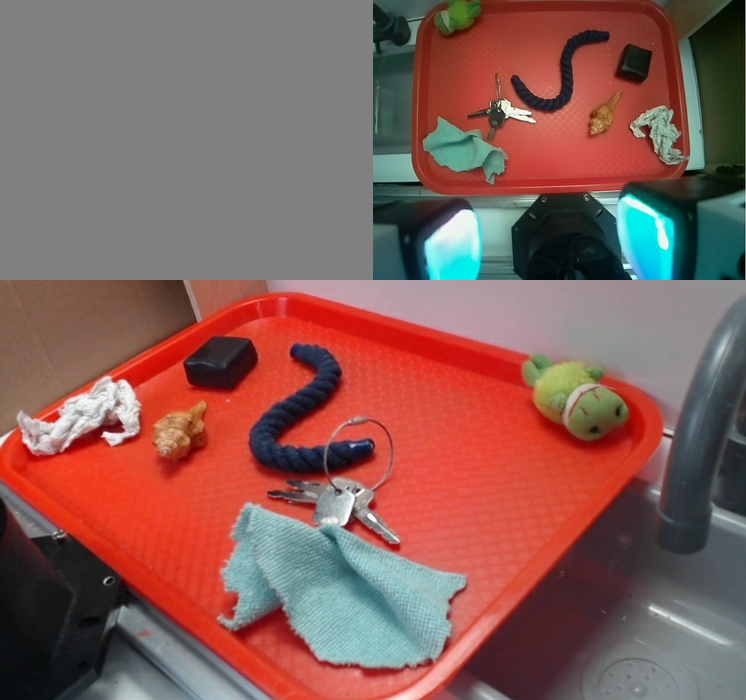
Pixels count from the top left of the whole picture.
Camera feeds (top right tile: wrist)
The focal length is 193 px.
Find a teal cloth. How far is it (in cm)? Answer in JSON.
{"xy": [463, 150], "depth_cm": 26.7}
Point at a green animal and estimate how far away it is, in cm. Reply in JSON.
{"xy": [457, 15], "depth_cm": 26.4}
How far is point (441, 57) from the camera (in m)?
0.289
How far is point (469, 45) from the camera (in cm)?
29.0
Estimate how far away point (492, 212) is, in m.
0.279
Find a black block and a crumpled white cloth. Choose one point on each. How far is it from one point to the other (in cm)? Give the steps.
Black block: at (634, 62), depth ≈ 27.1 cm
Crumpled white cloth: at (658, 133), depth ≈ 27.6 cm
Offset across the image ≈ 10.9 cm
Depth offset = 27.6 - 27.1 = 0.5 cm
Total distance = √(offset across the image² + depth offset²) = √(10.9² + 0.5²) = 10.9 cm
